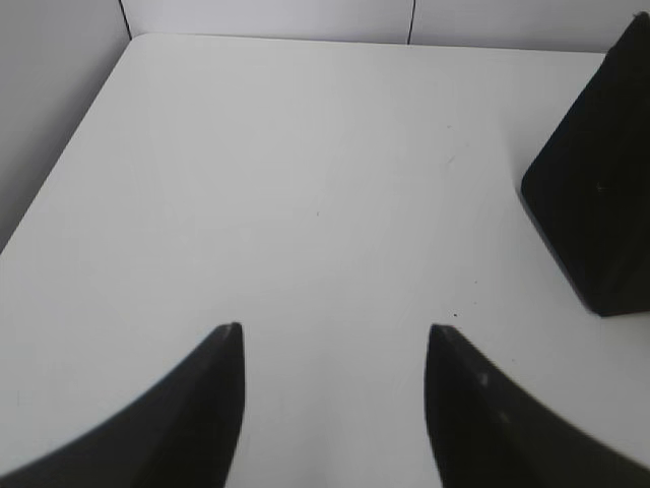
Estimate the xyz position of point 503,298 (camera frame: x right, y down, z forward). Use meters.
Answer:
(0.131, 0.051, 0.375)

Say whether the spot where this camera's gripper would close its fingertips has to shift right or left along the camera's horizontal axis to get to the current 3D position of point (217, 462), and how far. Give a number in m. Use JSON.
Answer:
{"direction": "left", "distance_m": 0.023}

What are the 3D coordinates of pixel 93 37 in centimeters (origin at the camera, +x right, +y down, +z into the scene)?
(-25.9, -21.4, 55.7)

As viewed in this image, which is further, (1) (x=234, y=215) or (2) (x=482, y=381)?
(1) (x=234, y=215)

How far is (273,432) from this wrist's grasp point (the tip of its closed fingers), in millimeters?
203

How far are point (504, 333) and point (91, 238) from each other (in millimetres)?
321

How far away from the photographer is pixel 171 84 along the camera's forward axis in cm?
55.9

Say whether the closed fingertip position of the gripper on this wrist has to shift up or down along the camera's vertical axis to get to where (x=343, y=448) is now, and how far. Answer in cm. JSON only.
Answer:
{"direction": "down", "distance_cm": 9.6}

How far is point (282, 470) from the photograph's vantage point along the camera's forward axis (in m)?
0.285

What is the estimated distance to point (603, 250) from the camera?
35.3 centimetres

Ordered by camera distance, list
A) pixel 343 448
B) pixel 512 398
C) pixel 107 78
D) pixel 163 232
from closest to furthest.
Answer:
1. pixel 512 398
2. pixel 343 448
3. pixel 163 232
4. pixel 107 78

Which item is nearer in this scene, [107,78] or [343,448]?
[343,448]

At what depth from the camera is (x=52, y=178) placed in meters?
0.443

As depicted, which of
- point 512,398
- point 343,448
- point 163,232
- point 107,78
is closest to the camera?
point 512,398

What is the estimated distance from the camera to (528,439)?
7.2cm

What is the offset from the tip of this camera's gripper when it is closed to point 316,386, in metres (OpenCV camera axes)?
(-0.010, 0.068, 0.200)

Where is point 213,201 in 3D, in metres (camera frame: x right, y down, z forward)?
(-0.099, -0.025, 0.432)

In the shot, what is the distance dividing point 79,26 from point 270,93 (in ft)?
0.683

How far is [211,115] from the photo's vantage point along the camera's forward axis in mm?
521

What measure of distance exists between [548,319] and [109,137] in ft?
1.384

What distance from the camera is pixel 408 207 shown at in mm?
438

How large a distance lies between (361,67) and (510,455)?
580 millimetres

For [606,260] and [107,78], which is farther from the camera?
[107,78]

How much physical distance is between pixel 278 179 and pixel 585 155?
0.250 m

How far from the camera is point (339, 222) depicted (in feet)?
1.384

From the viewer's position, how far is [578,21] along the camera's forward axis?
2.109 ft
